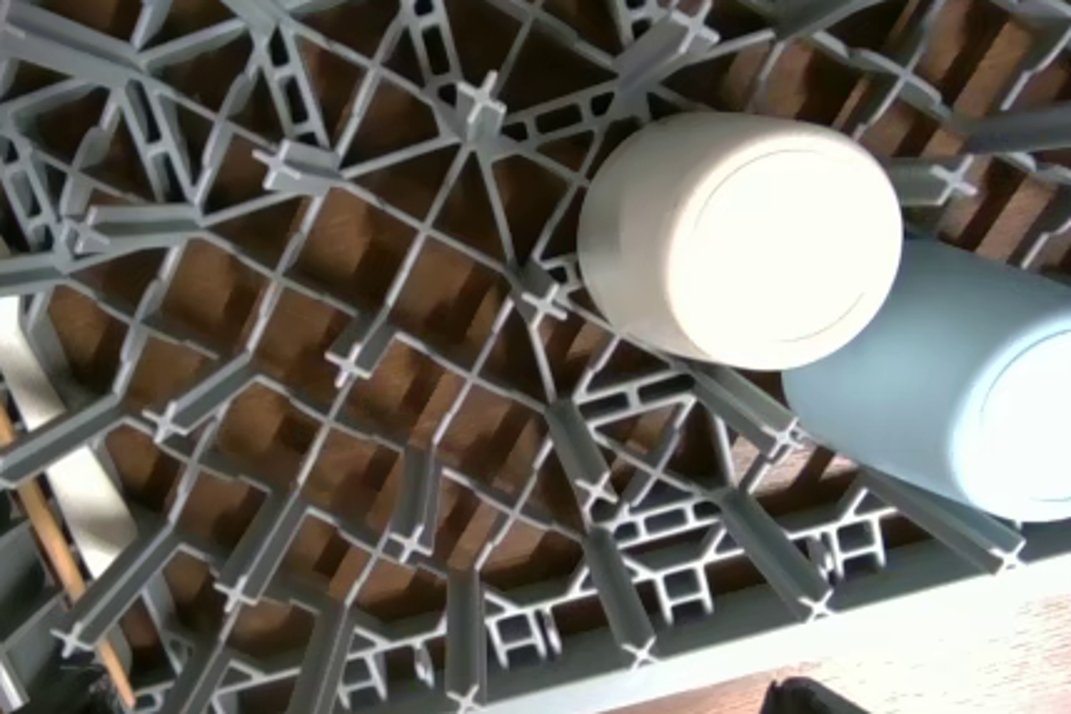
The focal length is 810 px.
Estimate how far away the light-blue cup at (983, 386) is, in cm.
21.2
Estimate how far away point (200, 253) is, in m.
0.298
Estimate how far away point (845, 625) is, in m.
0.302
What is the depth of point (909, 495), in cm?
26.4
